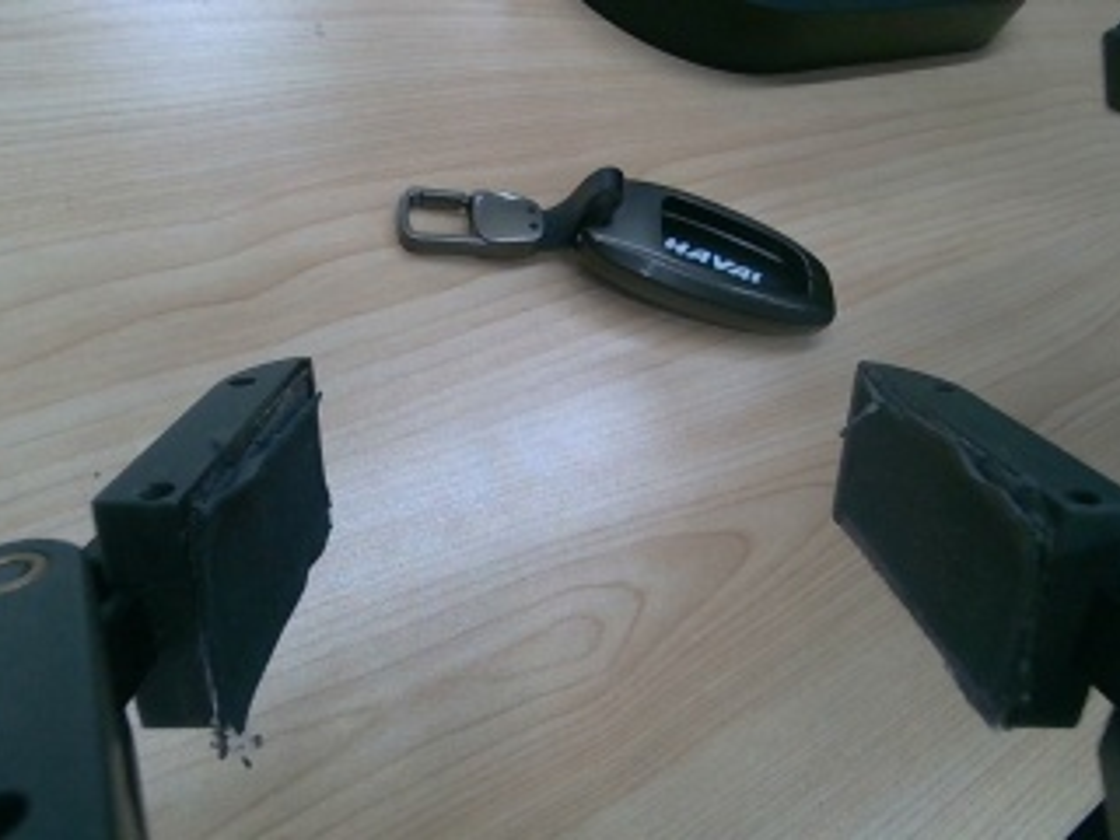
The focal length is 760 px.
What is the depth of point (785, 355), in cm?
24.3
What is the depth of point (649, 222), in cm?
22.6
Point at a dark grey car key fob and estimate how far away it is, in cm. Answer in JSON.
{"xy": [677, 250], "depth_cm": 22.6}
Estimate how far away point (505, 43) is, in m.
0.28
